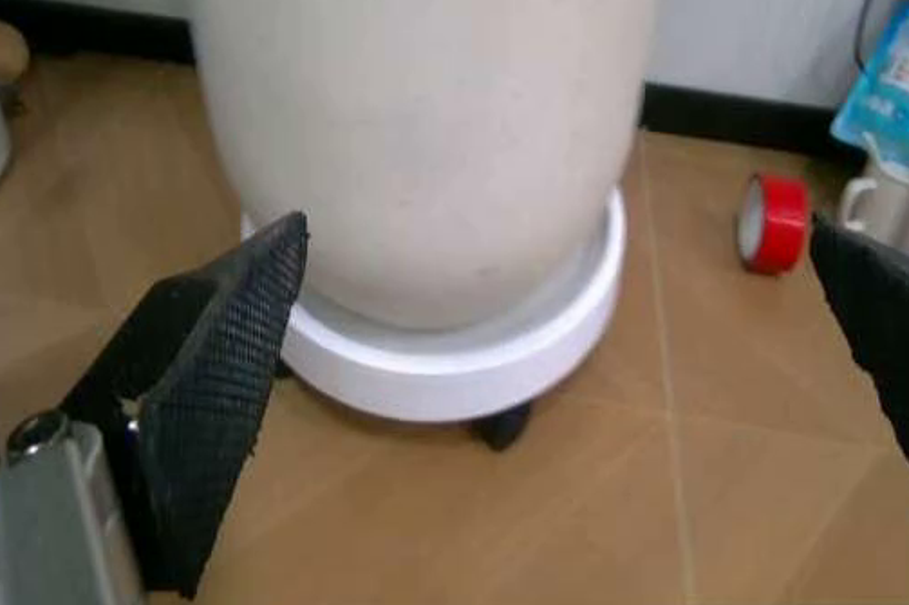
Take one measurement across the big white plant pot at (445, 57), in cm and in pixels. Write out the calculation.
Real span: about 33.9 cm
Edges: (197, 57), (647, 57)
Span in the image = 647 - 197 = 450 px
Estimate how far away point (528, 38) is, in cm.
35.4
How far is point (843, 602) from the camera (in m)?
0.481
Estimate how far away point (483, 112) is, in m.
0.370
